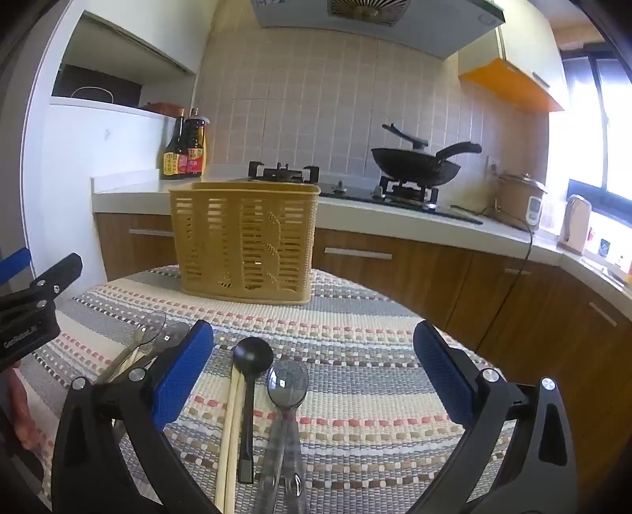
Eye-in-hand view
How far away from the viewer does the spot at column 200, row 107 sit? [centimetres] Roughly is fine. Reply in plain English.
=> Looks like 86 cm.
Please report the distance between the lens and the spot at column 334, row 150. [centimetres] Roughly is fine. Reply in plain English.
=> The spot at column 334, row 150 sits about 96 cm away.
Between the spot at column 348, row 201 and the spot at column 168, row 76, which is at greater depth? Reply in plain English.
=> The more distant is the spot at column 168, row 76.
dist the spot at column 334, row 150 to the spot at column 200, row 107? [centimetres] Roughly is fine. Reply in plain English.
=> Just about 65 cm.
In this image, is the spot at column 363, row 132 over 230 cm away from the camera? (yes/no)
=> No
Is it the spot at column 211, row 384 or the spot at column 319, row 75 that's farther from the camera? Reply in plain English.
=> The spot at column 319, row 75 is farther.
